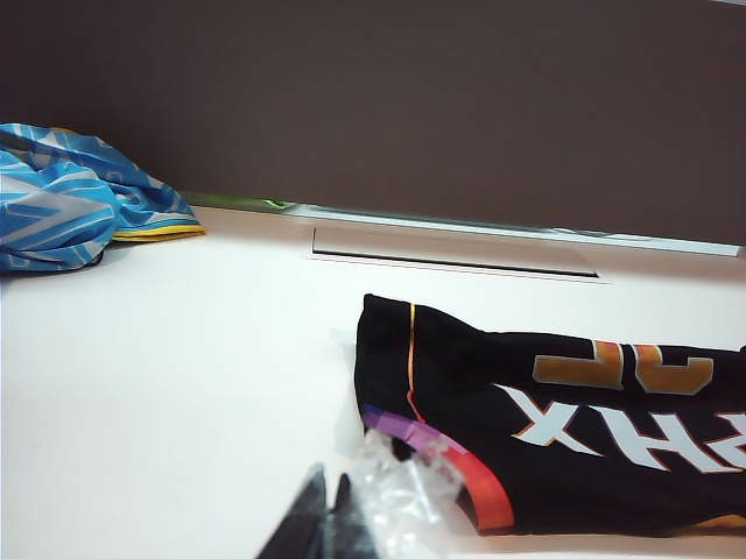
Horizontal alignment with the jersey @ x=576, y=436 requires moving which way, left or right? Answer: Right
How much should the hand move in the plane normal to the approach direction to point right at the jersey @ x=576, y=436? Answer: 14.8 cm right, then 20.7 cm down
